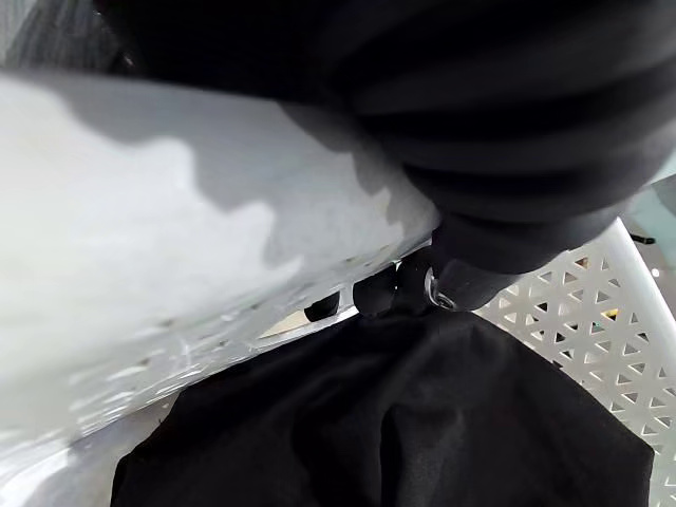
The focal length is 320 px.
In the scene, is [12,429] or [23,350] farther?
[12,429]

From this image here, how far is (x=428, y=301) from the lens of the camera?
0.109 meters

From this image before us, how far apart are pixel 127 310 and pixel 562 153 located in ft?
0.224

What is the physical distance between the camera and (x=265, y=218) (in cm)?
4.8

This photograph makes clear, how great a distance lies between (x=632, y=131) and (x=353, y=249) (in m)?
0.048

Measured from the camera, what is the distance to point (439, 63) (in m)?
0.044

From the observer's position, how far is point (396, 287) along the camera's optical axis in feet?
0.382

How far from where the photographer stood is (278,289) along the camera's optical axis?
0.197ft

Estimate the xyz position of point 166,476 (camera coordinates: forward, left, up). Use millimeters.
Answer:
(120, 67, -80)

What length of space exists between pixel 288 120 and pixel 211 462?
125 millimetres

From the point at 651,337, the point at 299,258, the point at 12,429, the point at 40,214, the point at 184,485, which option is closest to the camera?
the point at 40,214

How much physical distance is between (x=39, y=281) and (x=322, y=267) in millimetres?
41

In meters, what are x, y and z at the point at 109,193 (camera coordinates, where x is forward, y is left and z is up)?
(0.036, 0.027, 0.008)

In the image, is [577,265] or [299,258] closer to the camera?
[299,258]

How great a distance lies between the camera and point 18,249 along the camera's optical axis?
0.108 feet

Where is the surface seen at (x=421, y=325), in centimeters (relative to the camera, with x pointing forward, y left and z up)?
(14.6, -3.6, -2.9)

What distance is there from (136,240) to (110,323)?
14 mm

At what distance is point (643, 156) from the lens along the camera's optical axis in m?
0.050

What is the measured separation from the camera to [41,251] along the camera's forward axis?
34 millimetres

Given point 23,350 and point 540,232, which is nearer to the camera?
point 23,350

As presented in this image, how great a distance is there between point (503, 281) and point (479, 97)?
0.187ft

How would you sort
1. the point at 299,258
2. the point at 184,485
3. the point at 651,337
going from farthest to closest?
1. the point at 651,337
2. the point at 184,485
3. the point at 299,258

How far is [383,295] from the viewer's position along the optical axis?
0.116 metres
